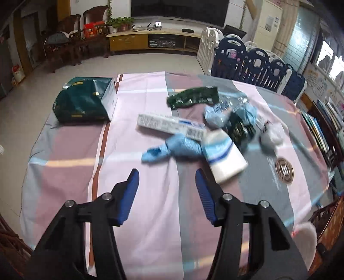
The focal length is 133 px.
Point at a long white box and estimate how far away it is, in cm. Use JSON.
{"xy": [170, 125], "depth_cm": 24.8}
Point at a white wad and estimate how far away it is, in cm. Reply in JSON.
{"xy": [271, 135], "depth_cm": 24.0}
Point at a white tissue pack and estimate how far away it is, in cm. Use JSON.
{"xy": [225, 158], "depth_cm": 20.8}
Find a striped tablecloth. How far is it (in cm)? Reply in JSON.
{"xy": [146, 96], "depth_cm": 34.0}
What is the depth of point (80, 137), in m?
0.248
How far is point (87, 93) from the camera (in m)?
0.235
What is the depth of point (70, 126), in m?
0.262
